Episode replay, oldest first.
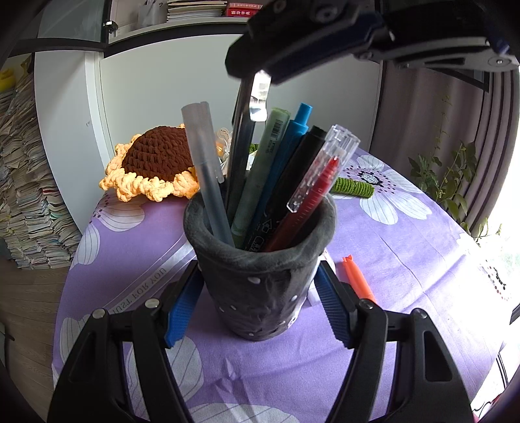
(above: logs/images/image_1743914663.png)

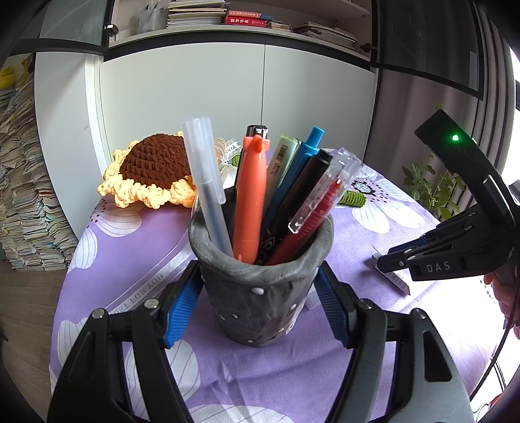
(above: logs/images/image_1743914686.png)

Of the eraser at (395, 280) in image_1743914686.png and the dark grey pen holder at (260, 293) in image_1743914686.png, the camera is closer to the dark grey pen holder.
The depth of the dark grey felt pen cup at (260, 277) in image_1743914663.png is 6.8 cm.
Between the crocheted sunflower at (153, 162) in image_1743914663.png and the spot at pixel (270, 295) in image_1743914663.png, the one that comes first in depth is the spot at pixel (270, 295) in image_1743914663.png.
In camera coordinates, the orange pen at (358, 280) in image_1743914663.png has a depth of 15.4 cm.
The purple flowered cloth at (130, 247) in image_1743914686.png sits 19.5 cm from the camera.
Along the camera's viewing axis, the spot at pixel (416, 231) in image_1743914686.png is 24.3 cm out.
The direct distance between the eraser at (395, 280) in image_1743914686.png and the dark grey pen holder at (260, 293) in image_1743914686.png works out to 17.6 cm.
